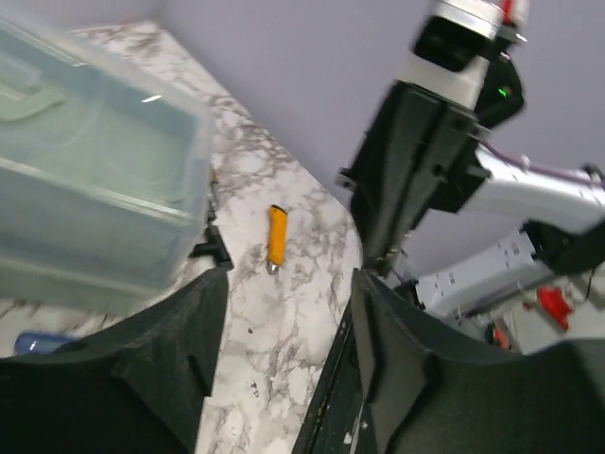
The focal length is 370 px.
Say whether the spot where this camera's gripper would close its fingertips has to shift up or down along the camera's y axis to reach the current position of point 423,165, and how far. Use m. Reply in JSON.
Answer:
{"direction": "up", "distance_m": 0.063}

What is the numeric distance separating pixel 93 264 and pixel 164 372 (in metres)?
0.31

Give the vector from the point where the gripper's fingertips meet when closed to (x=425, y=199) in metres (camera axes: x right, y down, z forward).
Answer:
(0.087, -0.041, 0.100)

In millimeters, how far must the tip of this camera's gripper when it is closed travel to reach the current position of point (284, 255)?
548

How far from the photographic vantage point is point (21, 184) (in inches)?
10.56

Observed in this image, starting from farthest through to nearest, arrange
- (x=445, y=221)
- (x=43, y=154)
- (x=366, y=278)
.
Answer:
(x=445, y=221), (x=43, y=154), (x=366, y=278)

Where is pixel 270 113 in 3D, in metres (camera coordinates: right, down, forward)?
(-0.083, -0.281, 0.887)

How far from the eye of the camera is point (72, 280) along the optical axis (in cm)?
34.3

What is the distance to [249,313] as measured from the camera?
577mm

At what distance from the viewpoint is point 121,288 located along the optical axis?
0.37m

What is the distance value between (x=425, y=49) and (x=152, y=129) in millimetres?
255

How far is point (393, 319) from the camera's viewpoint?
0.300ft

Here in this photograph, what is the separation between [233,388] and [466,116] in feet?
1.42

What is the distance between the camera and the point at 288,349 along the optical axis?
58.9cm

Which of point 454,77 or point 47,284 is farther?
point 47,284

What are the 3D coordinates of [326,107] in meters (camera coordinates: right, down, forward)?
(0.047, -0.281, 0.837)

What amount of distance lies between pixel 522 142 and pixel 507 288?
0.33m

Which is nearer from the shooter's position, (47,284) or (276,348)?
(47,284)

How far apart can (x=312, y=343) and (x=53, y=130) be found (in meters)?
0.48

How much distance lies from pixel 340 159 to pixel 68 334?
65.9cm

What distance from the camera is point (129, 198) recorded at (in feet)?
0.98

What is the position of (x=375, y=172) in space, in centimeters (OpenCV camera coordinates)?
(5.0, -4.2, 26.5)

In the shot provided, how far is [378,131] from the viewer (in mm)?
268

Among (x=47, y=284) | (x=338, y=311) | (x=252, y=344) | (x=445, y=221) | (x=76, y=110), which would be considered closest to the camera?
(x=76, y=110)

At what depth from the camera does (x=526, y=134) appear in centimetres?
71.6

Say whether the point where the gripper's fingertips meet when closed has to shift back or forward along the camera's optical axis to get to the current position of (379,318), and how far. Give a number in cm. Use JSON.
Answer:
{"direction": "back", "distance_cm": 5.2}

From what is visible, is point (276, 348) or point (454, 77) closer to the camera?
point (454, 77)
